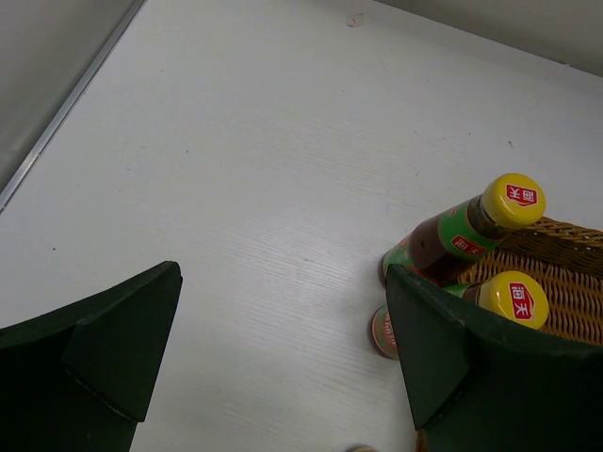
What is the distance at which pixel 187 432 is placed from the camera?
0.317m

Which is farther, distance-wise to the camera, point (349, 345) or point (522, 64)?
point (522, 64)

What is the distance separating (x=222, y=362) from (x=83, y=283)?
15.4 cm

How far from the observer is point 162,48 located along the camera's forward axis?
1.500 ft

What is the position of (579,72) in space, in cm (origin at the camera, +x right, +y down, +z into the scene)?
(40.5, -22.4, 51.9)

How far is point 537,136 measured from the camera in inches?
18.51

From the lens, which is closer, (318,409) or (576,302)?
(318,409)

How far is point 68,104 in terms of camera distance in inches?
16.77

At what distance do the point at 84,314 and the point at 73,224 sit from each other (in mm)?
330

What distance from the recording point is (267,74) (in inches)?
18.03

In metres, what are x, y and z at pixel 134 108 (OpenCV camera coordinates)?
(-0.185, -0.139, 0.424)

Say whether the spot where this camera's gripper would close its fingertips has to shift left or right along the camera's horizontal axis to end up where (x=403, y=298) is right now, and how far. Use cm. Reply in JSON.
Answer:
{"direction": "right", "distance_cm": 4.2}

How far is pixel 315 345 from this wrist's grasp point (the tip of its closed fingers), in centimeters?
22.6

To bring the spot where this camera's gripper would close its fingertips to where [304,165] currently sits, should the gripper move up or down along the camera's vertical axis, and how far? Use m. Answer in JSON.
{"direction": "up", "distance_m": 0.089}

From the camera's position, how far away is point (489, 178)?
17.32 inches

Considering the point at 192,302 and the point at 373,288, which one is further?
the point at 373,288

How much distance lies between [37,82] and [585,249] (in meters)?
0.623

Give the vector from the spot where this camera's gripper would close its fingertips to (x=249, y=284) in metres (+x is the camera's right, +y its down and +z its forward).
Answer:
(-0.039, 0.038, 0.217)

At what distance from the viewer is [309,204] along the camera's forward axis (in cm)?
40.3

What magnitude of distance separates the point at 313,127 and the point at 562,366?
0.412 meters

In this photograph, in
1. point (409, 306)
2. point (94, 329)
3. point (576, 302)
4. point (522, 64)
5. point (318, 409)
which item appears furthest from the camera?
point (522, 64)

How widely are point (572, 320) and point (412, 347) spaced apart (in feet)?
1.237

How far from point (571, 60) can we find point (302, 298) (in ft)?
1.731

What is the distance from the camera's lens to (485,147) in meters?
0.455

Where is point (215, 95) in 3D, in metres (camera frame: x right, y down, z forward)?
(-0.094, -0.160, 0.440)

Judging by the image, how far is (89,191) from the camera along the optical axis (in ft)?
1.261

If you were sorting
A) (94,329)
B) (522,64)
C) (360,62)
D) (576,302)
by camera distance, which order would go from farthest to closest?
(522,64), (360,62), (576,302), (94,329)
